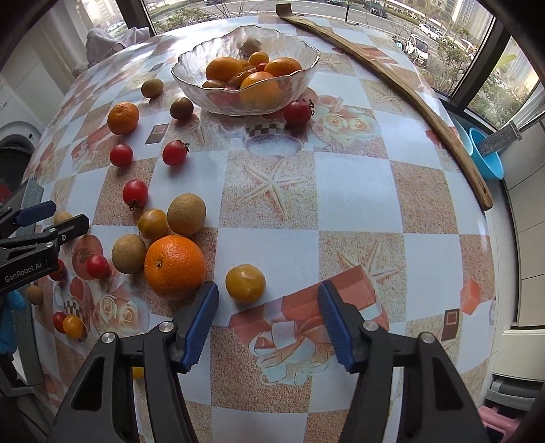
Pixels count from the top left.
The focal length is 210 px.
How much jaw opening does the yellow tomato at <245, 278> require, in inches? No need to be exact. 1 in
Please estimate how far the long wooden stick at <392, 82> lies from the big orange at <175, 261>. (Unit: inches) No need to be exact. 11 in
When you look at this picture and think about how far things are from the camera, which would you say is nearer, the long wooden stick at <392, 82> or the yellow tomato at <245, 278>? the yellow tomato
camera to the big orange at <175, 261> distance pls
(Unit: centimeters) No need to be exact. 10 cm
